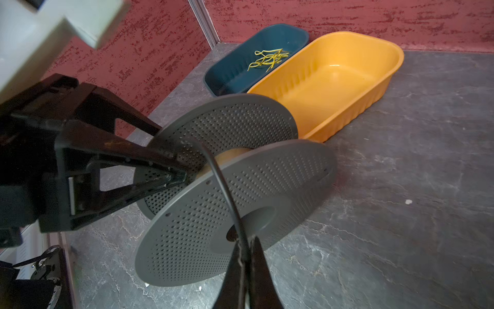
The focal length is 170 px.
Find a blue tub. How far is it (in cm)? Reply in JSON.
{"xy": [229, 78], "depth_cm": 48.7}
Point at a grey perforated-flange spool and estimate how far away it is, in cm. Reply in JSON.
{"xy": [280, 178], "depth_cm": 13.3}
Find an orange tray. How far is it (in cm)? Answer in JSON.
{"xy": [335, 77], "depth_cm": 36.3}
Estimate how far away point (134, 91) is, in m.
0.588
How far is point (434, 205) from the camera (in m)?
0.209
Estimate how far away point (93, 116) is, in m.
0.142
